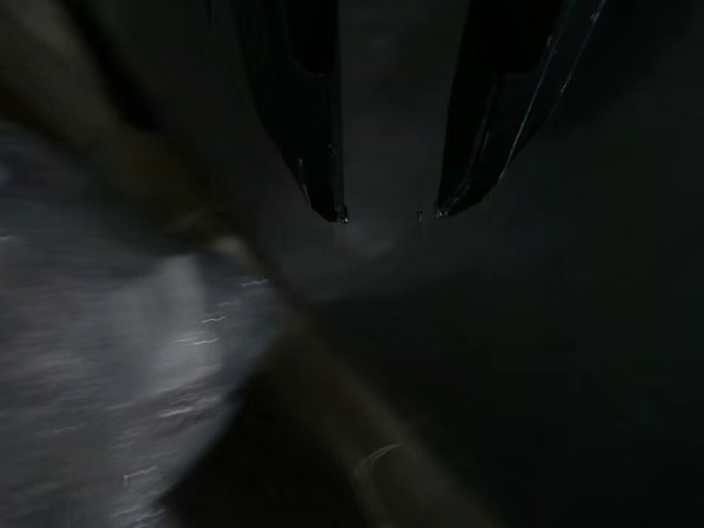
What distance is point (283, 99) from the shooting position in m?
0.07

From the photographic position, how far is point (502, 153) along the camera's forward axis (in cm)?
8.2

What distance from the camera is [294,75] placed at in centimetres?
6.9

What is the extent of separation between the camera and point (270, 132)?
0.08 metres

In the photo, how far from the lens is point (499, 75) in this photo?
71 mm

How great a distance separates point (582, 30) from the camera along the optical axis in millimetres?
64

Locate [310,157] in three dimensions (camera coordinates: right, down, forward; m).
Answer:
(-0.008, -0.022, 0.084)

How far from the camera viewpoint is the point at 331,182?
9.0cm

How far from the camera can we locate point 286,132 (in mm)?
78

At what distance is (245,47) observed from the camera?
2.58 inches
